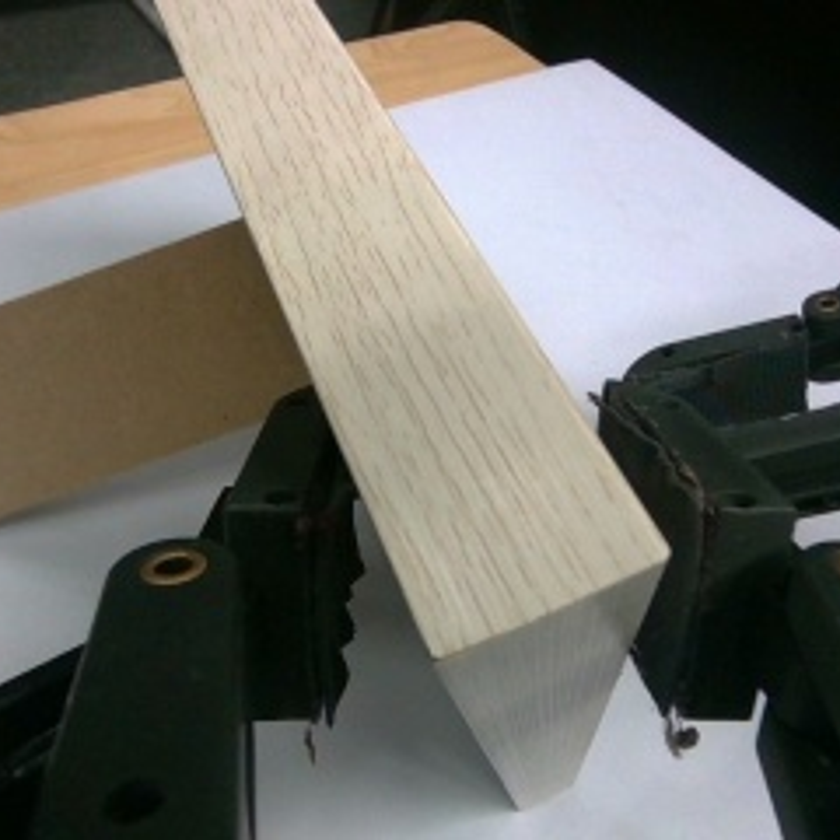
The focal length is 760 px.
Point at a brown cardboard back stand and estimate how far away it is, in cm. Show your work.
Pixel: (50, 404)
Opposite edges: (16, 302), (82, 486)
Size in pixels = sqrt((82 - 16)^2 + (486 - 302)^2) = 195 px
True size ≈ 5.7 cm
Distance = focal length * true size / size in pixels = 760 * 5.7 / 195 = 22.2 cm
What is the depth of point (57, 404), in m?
0.222
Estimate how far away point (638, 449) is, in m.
0.092
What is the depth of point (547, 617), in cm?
6.5
